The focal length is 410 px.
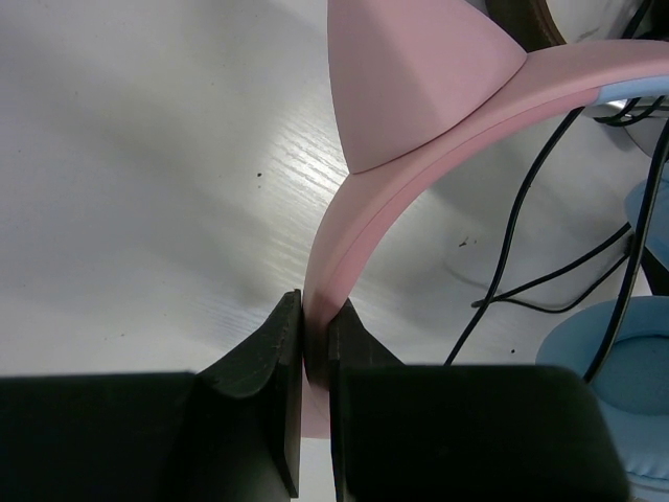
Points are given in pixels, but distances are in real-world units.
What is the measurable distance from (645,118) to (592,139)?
1.60 inches

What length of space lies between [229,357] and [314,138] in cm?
13.5

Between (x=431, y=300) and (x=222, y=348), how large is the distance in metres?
0.126

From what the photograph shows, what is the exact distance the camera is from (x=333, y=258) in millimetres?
106

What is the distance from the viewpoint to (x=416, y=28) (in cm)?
9.0

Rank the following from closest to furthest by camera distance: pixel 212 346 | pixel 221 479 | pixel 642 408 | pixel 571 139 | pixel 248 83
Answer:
pixel 221 479, pixel 642 408, pixel 248 83, pixel 212 346, pixel 571 139

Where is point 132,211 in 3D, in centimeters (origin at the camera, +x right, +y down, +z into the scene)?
(-9.4, -1.8, 18.5)

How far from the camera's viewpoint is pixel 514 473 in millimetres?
29

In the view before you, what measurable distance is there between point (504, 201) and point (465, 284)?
0.183 feet

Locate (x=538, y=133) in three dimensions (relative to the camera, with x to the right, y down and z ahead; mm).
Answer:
(117, -69, 237)

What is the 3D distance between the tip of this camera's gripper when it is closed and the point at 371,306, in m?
0.096

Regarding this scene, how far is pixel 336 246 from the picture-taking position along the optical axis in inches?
4.14

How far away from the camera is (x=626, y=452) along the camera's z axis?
14.4 cm

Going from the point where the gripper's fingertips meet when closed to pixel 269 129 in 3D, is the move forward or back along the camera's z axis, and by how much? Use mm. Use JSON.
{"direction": "forward", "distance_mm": 43}

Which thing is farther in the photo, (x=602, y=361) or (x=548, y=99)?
(x=602, y=361)

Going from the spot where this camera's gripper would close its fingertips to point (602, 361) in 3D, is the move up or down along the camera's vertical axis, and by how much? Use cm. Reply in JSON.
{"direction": "down", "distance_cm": 2.5}

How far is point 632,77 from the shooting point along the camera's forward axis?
84mm

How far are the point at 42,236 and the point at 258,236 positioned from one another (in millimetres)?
94

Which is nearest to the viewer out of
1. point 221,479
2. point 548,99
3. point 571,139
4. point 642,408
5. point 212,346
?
point 221,479

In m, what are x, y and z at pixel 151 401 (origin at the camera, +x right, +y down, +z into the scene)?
(-0.015, 0.012, 0.033)

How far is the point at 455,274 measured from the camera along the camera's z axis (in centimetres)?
25.1

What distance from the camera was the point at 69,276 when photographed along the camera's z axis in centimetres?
18.6

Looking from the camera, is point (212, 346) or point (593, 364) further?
point (212, 346)

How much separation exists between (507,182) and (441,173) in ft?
0.548

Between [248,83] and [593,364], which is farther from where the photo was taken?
[248,83]

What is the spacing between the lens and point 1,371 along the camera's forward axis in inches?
7.49

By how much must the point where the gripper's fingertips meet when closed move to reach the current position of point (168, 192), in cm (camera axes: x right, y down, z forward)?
(-7.1, -4.5, 3.8)
